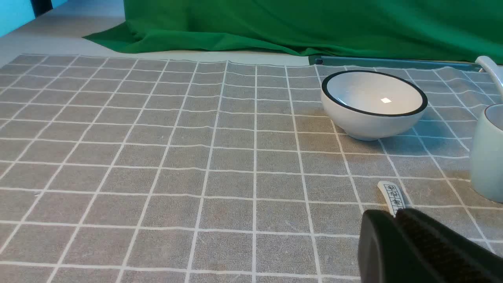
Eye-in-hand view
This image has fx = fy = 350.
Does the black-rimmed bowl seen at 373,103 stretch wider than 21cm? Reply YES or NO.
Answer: NO
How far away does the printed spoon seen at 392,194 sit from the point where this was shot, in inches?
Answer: It's roughly 13.0in from the lens.
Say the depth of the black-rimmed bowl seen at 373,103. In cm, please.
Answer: About 43.9cm.
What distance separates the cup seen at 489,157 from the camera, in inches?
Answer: 12.5in.
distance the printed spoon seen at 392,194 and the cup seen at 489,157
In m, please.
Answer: Close to 0.089m.
